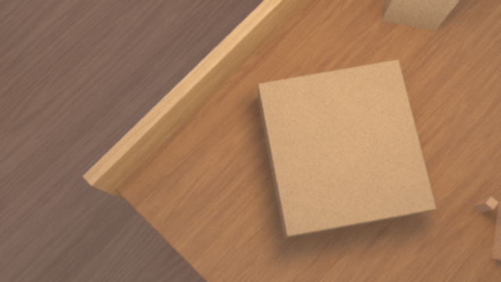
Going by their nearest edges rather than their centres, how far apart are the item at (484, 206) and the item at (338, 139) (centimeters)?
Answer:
8.8 centimetres.
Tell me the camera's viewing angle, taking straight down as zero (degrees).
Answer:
12 deg.
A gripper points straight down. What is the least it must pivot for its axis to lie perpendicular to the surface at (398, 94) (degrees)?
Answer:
0 deg.
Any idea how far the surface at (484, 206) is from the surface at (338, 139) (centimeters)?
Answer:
25.9 centimetres.
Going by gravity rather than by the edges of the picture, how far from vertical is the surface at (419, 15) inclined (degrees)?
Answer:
0 deg.
